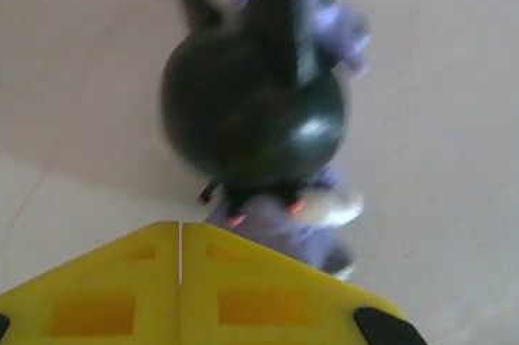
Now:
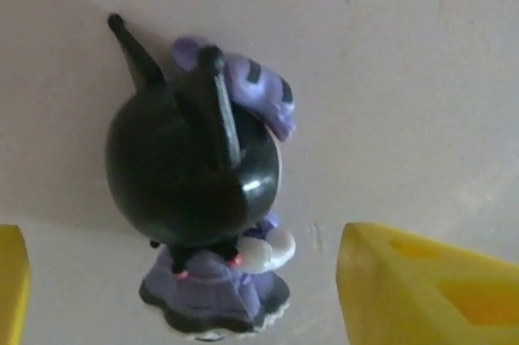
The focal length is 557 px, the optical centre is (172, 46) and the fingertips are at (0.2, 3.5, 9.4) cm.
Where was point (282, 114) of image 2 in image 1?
[355, 46]
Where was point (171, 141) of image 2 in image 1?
[231, 67]
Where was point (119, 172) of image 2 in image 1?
[173, 108]
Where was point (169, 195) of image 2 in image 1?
[229, 121]
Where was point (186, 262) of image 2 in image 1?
[242, 207]
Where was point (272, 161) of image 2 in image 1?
[339, 100]
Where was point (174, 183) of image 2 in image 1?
[233, 111]
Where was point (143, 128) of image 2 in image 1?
[201, 60]
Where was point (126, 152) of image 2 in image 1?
[182, 85]
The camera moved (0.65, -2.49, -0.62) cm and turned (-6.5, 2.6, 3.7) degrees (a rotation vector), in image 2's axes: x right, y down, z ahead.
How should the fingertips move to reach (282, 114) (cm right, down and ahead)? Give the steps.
In image 1: (355, 46)
Lens distortion: small
With the camera's turn undone = (355, 46) rotated by (6.5, -2.6, -3.7) degrees = (326, -28)
Disparity in y = -28 - 114 = -142 px
Pixels from centre = -28 - 46 = -74 px
Depth = (focal length * move down - pixels from centre * move ahead) / disparity = (557 * (-2.49) - (-74) * (-0.62)) / (-142) = (-1386.93 - 45.88) / (-142) = -1432.81 / (-142) = 10.1 cm
Right of the camera = (x - centre x) * depth / focal length = (282 - 172) * 10.1 / 557 = 2.0 cm
Down from the camera = (y - centre y) * depth / focal length = (114 - 46) * 10.1 / 557 = 1.2 cm
Offset = (right, down, depth) - fingertips = (2.0, 1.2, 10.1) - (0.2, 3.5, 9.4) = (1.8, -2.3, 0.7) cm
Would the fingertips close on that exact spot? no
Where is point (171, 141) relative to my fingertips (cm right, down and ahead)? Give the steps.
In image 1: (231, 67)
Lens distortion: small
With the camera's turn undone = (231, 67) rotated by (6.5, -2.6, -3.7) degrees = (205, 1)
Disparity in y = 1 - 141 = -140 px
Pixels from centre = 1 - 46 = -45 px
Depth = (focal length * move down - pixels from centre * move ahead) / disparity = (557 * (-2.49) - (-45) * (-0.62)) / (-140) = (-1386.93 - 27.9) / (-140) = -1414.83 / (-140) = 10.1 cm
Right of the camera = (x - centre x) * depth / focal length = (171 - 172) * 10.1 / 557 = 0.0 cm
Down from the camera = (y - centre y) * depth / focal length = (141 - 46) * 10.1 / 557 = 1.7 cm
Offset = (right, down, depth) - fingertips = (0.0, 1.7, 10.1) - (0.2, 3.5, 9.4) = (-0.2, -1.8, 0.7) cm
Would the fingertips close on that exact spot? maybe
